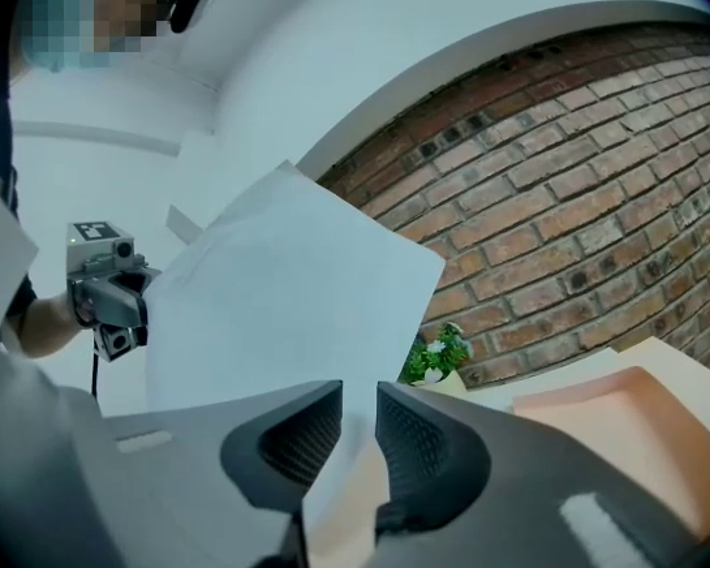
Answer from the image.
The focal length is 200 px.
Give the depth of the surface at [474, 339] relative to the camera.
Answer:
14.8 inches
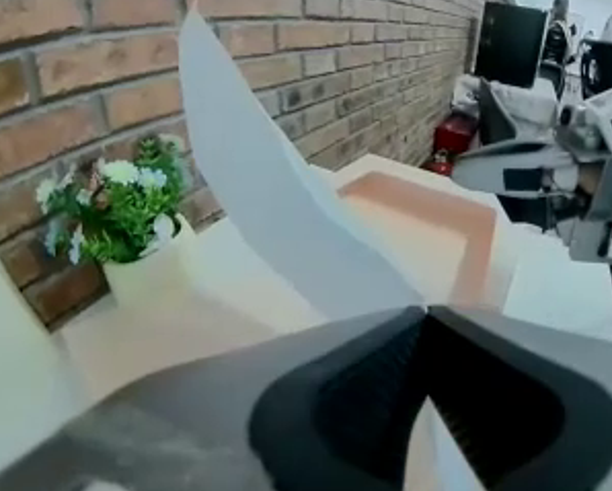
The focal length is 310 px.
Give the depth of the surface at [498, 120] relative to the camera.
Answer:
42.8 inches
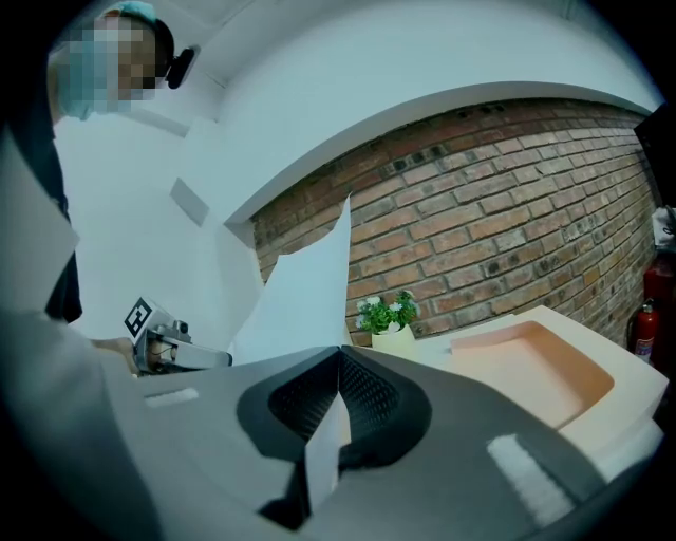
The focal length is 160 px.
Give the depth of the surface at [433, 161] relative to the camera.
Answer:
16.8 inches
